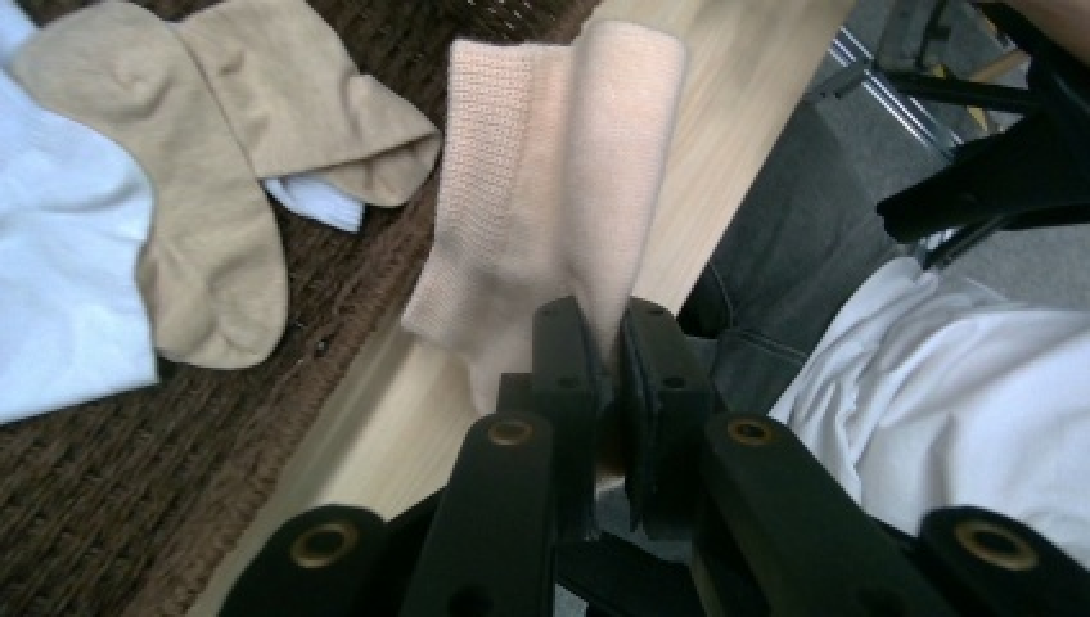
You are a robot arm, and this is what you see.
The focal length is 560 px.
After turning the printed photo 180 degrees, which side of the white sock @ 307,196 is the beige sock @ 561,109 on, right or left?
left
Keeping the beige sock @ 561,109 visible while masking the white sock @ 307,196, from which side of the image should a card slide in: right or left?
left
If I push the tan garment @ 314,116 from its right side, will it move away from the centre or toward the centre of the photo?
away from the centre
